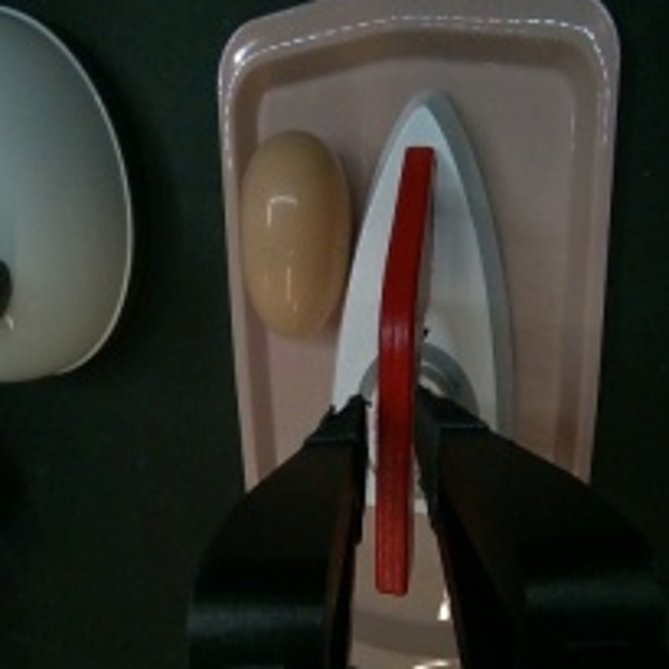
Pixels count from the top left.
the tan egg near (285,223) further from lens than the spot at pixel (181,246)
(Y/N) N
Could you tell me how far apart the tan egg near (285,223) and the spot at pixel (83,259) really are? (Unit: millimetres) about 95mm
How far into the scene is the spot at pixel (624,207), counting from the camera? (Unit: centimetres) about 19.1cm
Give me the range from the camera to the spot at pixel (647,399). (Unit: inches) about 7.9in
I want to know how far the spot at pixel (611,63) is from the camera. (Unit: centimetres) about 17.6cm
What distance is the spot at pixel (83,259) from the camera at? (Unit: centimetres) about 22.5cm
